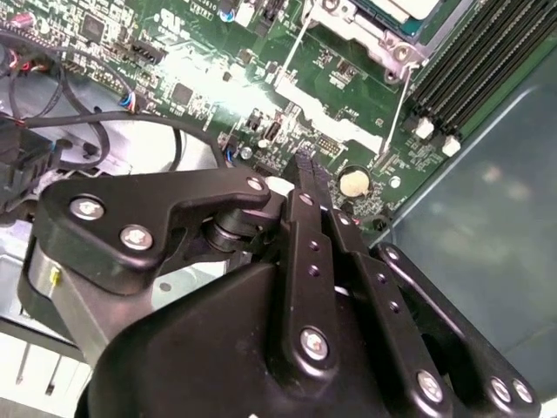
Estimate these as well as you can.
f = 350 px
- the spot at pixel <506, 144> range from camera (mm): 184
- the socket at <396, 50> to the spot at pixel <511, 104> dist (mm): 74
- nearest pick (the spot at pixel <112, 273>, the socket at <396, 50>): spot at pixel <112, 273>
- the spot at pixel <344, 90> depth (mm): 202
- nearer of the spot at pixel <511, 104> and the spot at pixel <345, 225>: spot at pixel <345, 225>
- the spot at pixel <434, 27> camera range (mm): 179
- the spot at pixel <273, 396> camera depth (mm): 58
